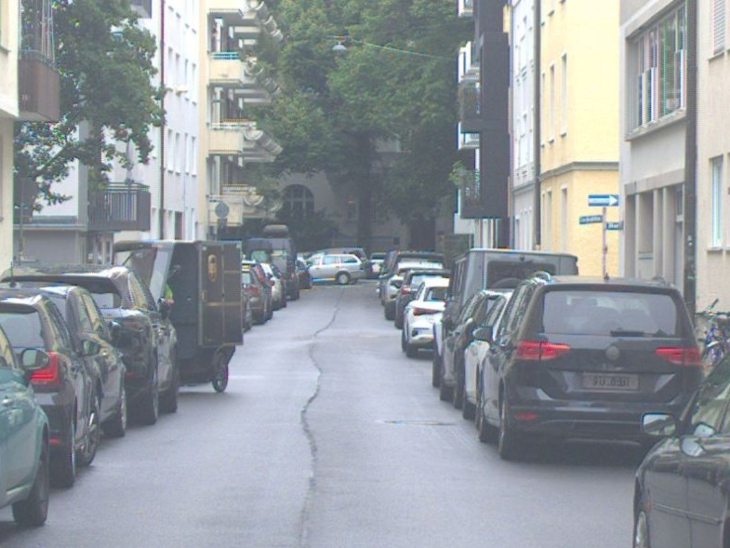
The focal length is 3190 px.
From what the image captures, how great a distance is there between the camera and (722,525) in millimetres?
12867

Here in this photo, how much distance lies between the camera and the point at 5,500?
1729 centimetres

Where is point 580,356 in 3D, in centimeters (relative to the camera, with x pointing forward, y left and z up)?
(2734, -185, -70)

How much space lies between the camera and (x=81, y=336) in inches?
916

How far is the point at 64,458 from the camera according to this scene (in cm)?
1947

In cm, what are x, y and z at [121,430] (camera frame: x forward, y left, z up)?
(2599, 199, -127)

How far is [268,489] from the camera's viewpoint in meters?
23.1

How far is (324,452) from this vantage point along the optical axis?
2803 centimetres

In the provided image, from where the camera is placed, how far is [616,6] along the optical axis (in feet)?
250

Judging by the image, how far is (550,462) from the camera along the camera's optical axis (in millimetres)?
27433

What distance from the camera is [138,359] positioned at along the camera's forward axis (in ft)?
95.9
